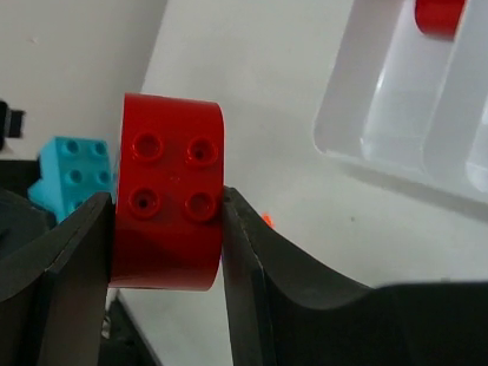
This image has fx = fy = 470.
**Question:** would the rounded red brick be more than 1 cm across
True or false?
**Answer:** True.

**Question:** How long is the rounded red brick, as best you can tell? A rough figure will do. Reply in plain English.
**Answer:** 6 cm.

